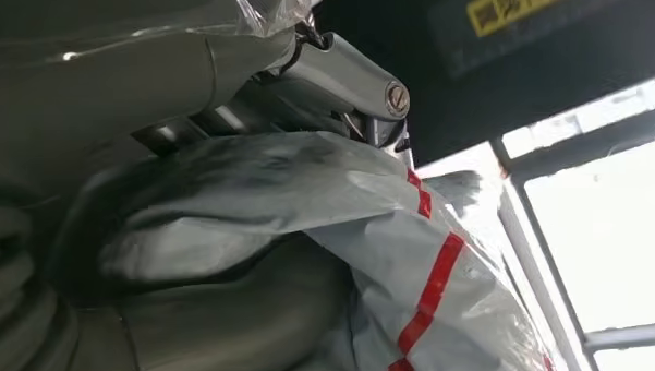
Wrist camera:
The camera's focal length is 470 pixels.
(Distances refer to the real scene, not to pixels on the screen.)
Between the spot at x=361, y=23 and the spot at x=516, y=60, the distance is 114 mm.
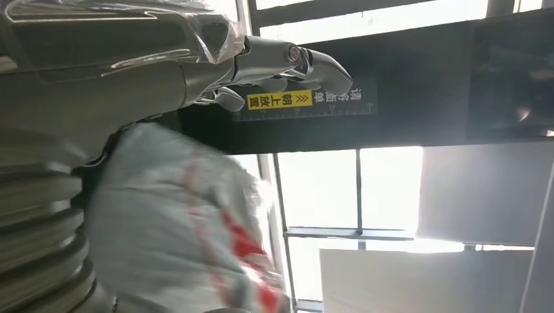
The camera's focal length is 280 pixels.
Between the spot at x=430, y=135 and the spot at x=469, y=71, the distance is 82 mm.
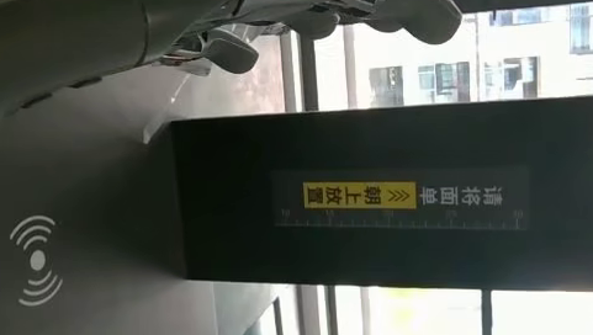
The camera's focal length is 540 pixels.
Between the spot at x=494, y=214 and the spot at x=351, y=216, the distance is 109 mm.
